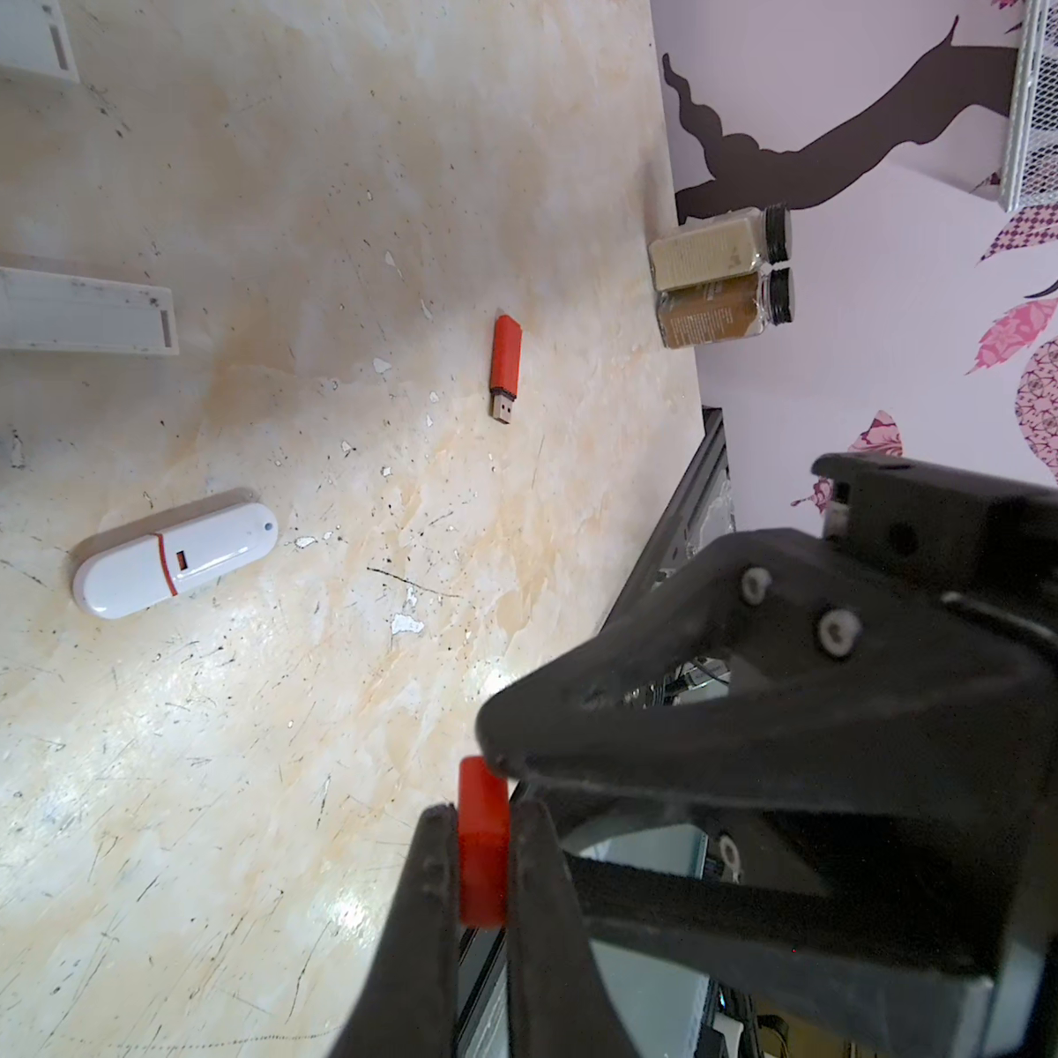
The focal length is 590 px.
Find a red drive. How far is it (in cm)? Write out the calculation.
Location: (508, 368)
Edge pixels: (501, 422), (508, 316)
Apparent size = √((508 - 501)² + (422 - 316)²) = 106 px
Actual size ≈ 5.4 cm
Distance from the camera = focal length × actual size / apparent size = 590 × 5.4 / 106 = 30.1 cm
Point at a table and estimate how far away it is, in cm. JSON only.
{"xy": [80, 826], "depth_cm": 15.6}
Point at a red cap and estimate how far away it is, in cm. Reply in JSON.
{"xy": [481, 861], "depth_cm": 8.5}
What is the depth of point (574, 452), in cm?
39.9
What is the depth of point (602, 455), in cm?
43.8
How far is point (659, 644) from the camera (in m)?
0.118
